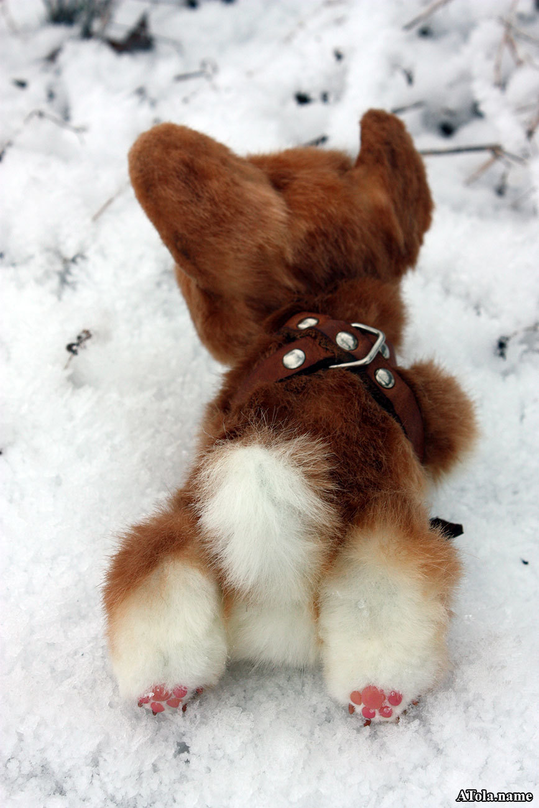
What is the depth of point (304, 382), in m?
0.432
